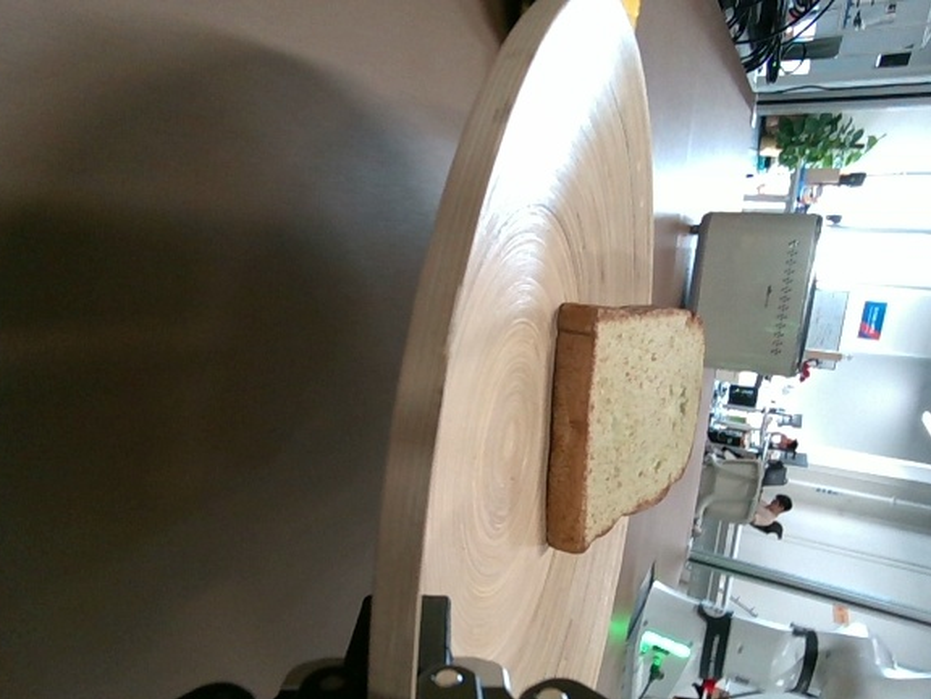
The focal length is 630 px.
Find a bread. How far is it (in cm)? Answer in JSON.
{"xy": [629, 363], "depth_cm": 28.2}
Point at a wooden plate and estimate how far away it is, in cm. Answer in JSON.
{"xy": [543, 227], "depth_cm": 22.1}
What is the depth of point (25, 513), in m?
0.160
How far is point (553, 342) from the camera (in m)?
0.257
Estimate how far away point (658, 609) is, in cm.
107.4
